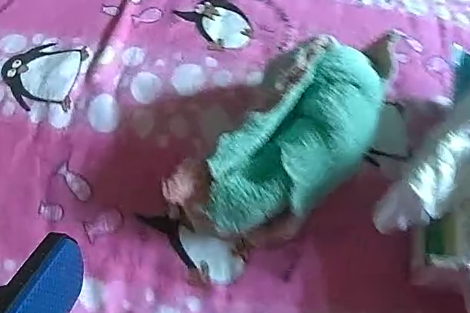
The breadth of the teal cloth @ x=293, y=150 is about 46 mm.
